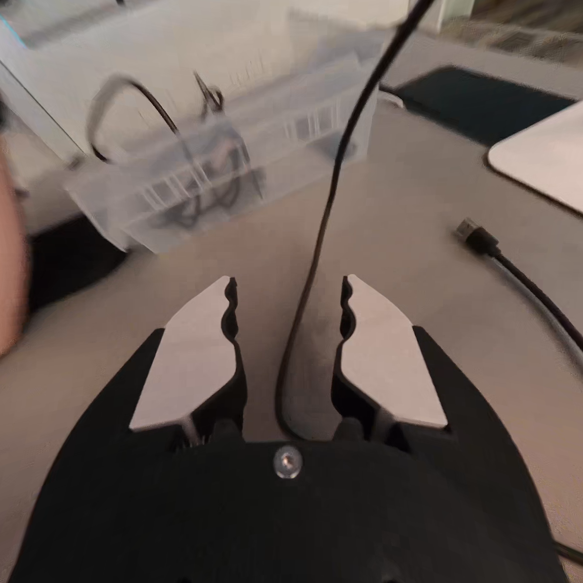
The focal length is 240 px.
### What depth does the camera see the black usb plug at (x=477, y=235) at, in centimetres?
18.7 cm, roughly.

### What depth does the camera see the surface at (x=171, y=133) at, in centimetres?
34.9 cm, roughly.

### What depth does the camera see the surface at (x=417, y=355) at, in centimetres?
7.9 cm, roughly.

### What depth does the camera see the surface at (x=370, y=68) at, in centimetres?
20.7 cm, roughly.

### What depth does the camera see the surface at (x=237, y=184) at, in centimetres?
24.4 cm, roughly.

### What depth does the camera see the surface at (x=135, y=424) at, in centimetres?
6.1 cm, roughly.

